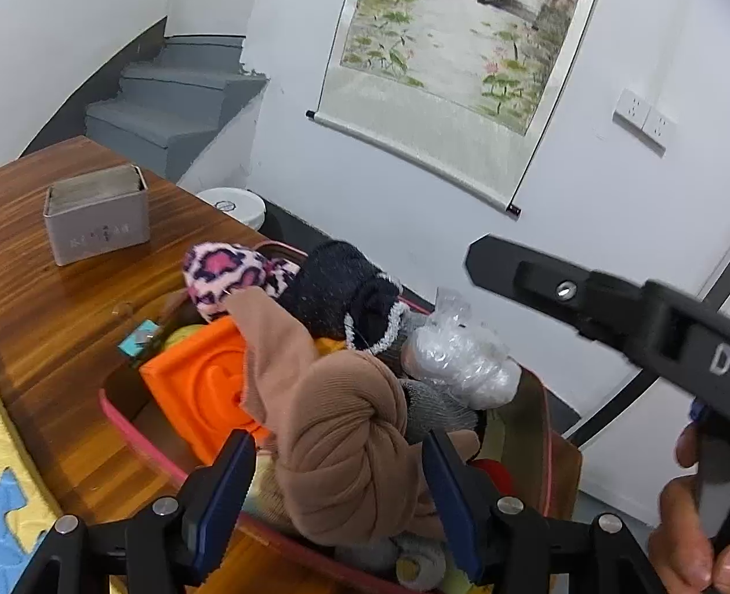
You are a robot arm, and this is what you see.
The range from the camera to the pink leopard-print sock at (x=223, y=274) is 180 millimetres.
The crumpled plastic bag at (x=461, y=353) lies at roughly 181 millimetres from the camera.
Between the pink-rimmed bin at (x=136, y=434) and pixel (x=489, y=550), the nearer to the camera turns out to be pixel (x=489, y=550).
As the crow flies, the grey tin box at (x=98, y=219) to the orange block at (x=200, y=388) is 255 millimetres.
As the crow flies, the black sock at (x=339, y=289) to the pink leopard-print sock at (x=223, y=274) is 65 millimetres.
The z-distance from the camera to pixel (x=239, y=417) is 135 millimetres.
